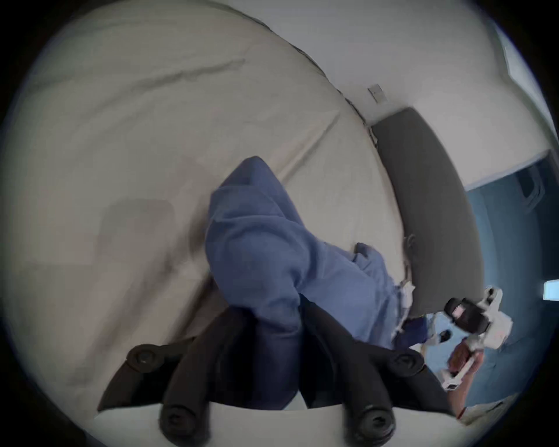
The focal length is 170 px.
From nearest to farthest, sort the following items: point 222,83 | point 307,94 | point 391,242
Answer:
point 222,83
point 307,94
point 391,242

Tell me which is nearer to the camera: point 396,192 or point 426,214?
point 426,214

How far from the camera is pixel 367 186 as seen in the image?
0.41 meters

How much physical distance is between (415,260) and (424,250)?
0.08 m

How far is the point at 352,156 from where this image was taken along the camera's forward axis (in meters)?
0.39

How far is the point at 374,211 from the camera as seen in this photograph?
39.1 cm

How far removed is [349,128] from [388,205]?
35.3 centimetres

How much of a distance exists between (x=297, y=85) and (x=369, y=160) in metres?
0.42

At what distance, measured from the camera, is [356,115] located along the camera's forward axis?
929mm

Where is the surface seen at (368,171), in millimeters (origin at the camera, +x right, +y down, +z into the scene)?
(292, -173, 478)

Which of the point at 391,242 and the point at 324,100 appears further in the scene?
the point at 391,242

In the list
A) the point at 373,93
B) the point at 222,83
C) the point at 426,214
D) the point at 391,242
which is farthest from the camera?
the point at 373,93

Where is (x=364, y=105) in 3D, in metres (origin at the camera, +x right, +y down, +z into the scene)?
(0.708, -0.997, 1.039)

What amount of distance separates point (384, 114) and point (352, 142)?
3.872ft

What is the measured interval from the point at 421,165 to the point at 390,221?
0.70 metres

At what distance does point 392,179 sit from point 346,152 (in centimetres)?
89.5

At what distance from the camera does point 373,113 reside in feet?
3.56

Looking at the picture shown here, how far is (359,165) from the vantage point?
1.344 feet

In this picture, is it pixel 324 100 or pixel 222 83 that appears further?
pixel 324 100

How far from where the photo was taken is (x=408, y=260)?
69.6cm

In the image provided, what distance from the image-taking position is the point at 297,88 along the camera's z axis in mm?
276

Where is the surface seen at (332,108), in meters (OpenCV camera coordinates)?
(0.167, -0.371, 0.428)

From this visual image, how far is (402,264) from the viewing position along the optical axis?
0.61m
